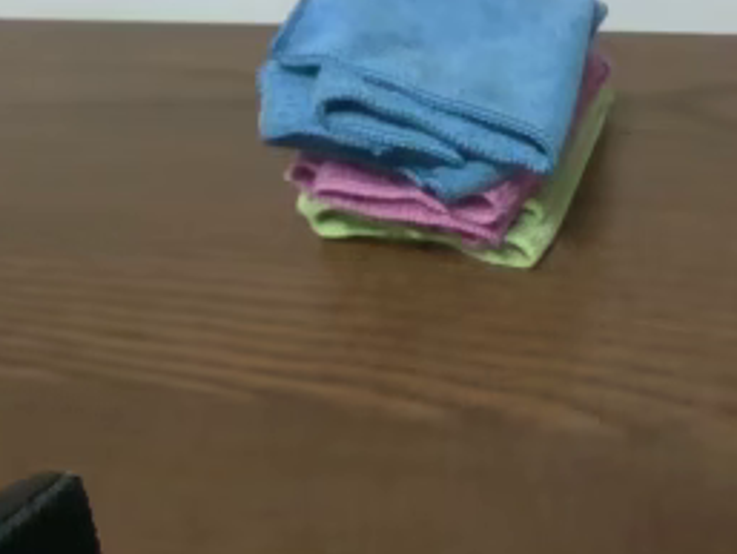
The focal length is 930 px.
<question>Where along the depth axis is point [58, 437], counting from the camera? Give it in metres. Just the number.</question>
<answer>0.366</answer>
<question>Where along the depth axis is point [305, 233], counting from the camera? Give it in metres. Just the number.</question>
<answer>0.452</answer>
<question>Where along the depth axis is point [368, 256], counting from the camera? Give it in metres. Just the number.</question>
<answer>0.429</answer>
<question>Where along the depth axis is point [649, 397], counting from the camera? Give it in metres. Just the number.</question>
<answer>0.331</answer>
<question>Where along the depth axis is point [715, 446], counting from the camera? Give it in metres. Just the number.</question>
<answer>0.310</answer>
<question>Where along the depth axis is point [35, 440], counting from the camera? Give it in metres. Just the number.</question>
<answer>0.367</answer>
